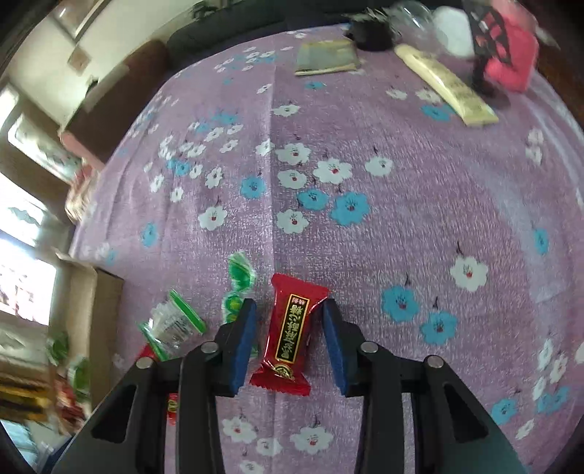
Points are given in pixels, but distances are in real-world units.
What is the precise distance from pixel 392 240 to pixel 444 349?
74 mm

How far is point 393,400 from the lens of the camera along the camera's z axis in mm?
50

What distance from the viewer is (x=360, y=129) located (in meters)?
0.161

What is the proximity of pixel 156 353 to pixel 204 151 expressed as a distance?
0.199m

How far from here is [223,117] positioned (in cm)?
22.9

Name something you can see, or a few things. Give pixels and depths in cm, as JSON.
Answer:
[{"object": "red snack packet", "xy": [288, 332], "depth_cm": 11.1}, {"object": "long yellow box", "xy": [445, 88], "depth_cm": 13.5}, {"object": "green wrapped candy", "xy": [237, 288], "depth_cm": 12.8}, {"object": "purple flowered tablecloth", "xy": [420, 204], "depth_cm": 12.8}, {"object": "flat booklet", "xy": [325, 57], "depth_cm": 21.4}]

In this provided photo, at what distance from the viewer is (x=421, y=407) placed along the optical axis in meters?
0.050

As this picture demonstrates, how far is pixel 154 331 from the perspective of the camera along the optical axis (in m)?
0.136

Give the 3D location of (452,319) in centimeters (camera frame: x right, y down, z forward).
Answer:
(9.4, 4.2, 10.0)

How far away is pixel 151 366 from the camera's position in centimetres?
6.3

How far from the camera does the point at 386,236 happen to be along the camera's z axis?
129 mm

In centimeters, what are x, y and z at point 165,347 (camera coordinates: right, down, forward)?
(-9.2, 7.5, 13.7)

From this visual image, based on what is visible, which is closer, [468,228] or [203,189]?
[468,228]

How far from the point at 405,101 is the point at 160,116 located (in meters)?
0.392

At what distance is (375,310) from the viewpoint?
0.387 feet

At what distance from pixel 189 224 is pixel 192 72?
43.6cm

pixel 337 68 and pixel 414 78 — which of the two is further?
pixel 337 68
